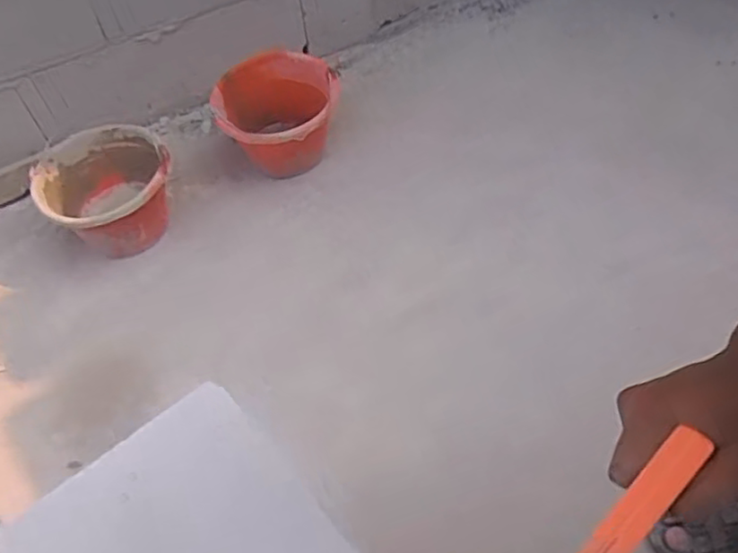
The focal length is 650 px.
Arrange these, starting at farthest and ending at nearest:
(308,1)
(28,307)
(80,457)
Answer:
(308,1), (28,307), (80,457)

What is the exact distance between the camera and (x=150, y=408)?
1.051 m

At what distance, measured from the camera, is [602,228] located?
124.4 cm

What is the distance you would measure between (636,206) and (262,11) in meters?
0.851

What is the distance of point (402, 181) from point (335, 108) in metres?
0.211

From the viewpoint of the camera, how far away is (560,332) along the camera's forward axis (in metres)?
1.169

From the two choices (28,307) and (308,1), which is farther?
(308,1)

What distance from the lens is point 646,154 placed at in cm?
131.8

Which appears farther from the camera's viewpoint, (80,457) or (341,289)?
(341,289)

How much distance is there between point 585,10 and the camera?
58.81 inches

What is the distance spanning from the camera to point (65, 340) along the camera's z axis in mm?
1121

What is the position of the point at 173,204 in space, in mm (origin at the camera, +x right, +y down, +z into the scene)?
(-378, -139, 1246)

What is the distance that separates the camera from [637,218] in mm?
1242

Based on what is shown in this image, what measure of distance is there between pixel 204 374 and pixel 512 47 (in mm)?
1004

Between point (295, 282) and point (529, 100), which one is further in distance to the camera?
point (529, 100)

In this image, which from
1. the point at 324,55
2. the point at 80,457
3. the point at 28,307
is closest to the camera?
the point at 80,457

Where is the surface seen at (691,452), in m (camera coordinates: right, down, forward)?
(0.181, 0.099, 0.372)

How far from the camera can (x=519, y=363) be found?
115.0 cm

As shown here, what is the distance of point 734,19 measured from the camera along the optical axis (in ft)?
4.617

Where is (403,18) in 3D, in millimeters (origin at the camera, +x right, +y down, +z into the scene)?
(80, -596, 1488)

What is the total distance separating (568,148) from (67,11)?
1064 mm

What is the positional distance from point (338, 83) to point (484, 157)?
0.361 m

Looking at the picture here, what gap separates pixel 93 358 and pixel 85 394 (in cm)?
6.2
